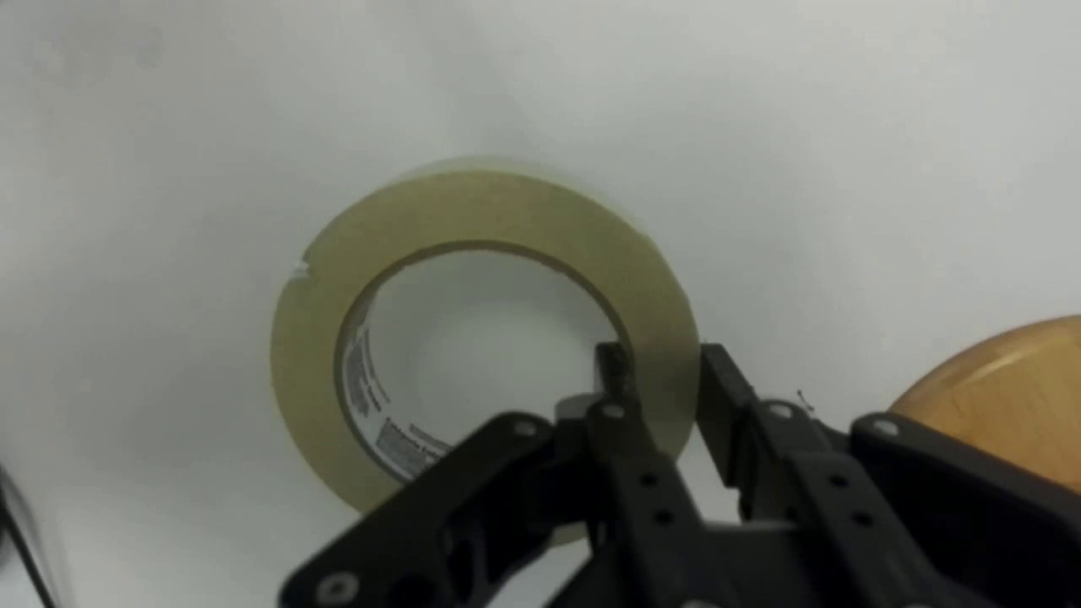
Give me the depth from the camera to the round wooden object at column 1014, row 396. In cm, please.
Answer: 24.2
